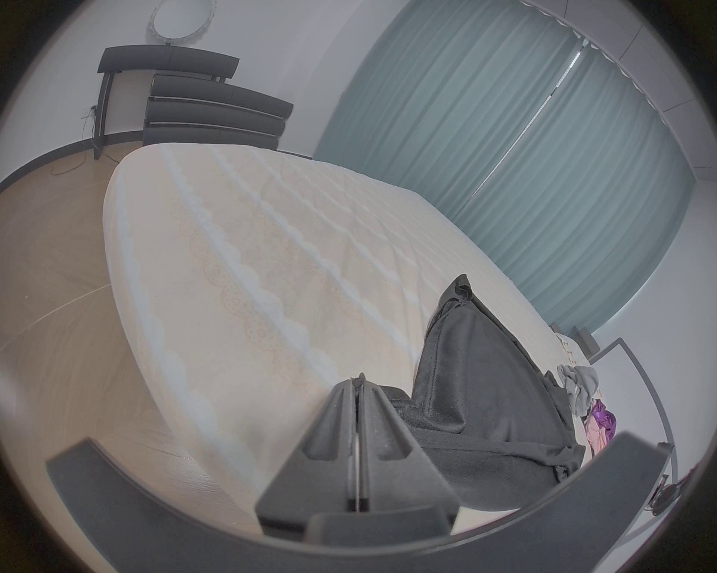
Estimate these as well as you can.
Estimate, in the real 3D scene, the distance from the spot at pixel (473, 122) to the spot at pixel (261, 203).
It comes to 1.786m.
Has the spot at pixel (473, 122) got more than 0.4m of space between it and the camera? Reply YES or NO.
YES
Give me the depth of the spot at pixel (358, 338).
Around 0.153m.
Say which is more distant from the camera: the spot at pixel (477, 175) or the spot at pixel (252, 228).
The spot at pixel (477, 175), I'd say.
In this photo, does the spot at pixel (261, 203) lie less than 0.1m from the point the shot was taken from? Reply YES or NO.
NO
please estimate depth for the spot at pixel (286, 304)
The depth is 0.138m.
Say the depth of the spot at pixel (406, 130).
1.368m or so.
